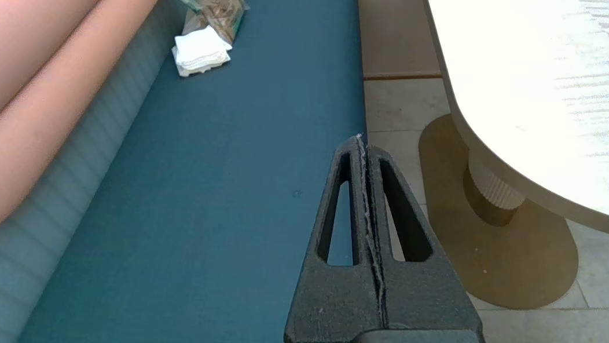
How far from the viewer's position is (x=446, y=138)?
132.0 centimetres

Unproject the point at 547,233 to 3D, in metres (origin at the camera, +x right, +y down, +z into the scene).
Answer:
(0.698, 0.178, 1.043)

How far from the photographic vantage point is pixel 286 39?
3.282 feet

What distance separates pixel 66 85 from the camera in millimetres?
601

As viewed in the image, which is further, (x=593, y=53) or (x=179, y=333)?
(x=179, y=333)

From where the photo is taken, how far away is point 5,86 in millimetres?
516

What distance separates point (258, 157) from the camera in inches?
28.88

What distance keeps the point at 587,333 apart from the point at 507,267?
0.225 meters

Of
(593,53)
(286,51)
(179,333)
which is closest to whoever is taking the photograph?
(593,53)

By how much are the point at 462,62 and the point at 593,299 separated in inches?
35.57

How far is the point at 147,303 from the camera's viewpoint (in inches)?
22.43

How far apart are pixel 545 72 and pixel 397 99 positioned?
114.4 centimetres

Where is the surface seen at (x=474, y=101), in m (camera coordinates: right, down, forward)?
(0.169, -0.070, 0.365)

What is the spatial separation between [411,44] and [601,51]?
1.142 meters

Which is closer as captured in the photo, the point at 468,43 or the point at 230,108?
the point at 468,43

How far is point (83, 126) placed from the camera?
696mm

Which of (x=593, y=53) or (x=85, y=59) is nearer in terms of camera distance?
(x=593, y=53)

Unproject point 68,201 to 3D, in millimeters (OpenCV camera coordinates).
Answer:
(-392, 49, 653)

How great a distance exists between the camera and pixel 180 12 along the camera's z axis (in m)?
1.080

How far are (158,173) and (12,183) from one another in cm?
25.1

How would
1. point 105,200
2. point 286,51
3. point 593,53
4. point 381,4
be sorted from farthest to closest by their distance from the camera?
point 381,4 > point 286,51 > point 105,200 > point 593,53

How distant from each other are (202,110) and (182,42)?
0.236m

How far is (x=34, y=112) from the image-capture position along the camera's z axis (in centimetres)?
54.2
